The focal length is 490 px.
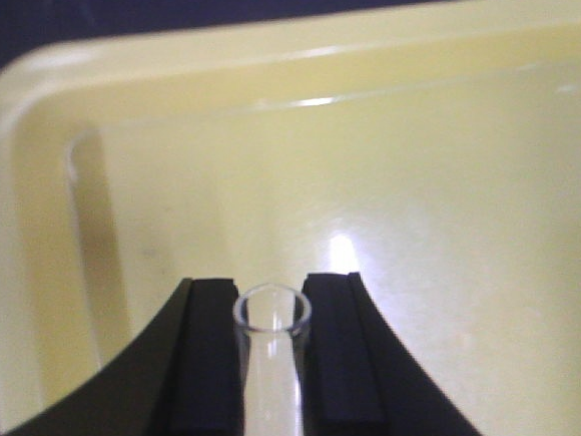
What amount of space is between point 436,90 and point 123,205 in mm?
139

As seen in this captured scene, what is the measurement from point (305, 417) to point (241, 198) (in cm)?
11.9

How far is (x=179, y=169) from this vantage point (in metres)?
0.194

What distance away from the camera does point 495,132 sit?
0.723 feet

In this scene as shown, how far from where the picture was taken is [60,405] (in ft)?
0.226

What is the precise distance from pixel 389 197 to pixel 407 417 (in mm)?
148

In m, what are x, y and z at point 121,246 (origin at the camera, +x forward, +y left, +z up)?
(0.190, 0.065, -0.011)

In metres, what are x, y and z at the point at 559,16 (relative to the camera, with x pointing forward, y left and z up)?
(0.192, -0.104, 0.078)

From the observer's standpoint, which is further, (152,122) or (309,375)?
(152,122)

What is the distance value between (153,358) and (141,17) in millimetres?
157

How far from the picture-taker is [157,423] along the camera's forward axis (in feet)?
0.221

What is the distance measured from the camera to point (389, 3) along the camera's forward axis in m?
0.211

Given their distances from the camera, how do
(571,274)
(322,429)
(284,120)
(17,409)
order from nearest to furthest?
(322,429)
(17,409)
(284,120)
(571,274)

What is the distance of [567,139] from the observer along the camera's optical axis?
22.8 cm

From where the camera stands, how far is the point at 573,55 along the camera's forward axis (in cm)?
21.8

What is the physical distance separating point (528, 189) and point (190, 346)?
0.614 ft

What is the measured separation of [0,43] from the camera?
18.2 centimetres

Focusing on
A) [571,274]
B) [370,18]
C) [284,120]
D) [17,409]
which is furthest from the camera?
[571,274]

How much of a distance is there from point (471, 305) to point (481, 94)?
9.2 centimetres

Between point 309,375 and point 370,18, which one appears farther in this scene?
point 370,18

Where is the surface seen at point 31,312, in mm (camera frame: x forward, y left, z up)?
(158, 83, -30)

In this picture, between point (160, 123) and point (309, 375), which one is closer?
point (309, 375)

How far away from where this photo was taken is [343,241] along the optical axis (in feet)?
0.683
